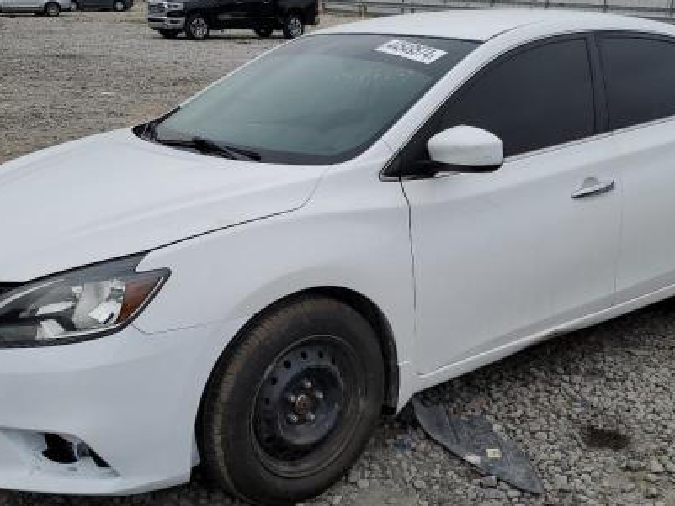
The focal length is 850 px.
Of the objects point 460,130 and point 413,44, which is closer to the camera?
point 460,130

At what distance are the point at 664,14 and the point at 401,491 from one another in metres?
28.8

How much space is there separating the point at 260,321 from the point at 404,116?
1.00m

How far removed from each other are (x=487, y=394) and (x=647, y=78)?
5.62 ft

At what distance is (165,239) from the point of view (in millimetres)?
2618

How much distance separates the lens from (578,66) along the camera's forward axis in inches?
148

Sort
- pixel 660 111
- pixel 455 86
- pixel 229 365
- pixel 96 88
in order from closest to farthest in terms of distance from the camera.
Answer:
pixel 229 365, pixel 455 86, pixel 660 111, pixel 96 88

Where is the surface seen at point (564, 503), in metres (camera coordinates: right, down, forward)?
(0.82, 0.91, 3.02)

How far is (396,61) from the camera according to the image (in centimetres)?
356

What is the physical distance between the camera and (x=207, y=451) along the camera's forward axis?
8.93ft

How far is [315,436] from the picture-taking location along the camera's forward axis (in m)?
2.95

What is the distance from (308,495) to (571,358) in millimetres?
1777

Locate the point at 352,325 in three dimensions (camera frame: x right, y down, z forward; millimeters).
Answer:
(53, 250, 2919)

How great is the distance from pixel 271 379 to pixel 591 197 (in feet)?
5.49

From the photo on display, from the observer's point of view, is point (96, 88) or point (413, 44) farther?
point (96, 88)

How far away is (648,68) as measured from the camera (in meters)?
4.08

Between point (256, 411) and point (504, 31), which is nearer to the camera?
point (256, 411)

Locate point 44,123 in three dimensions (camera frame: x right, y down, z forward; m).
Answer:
(-3.56, -1.57, 10.46)

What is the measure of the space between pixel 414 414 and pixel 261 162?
50.1 inches

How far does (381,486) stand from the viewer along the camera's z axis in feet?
10.3

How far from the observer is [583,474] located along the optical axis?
3.20 meters

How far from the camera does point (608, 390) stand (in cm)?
386

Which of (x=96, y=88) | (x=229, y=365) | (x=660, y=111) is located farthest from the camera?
(x=96, y=88)
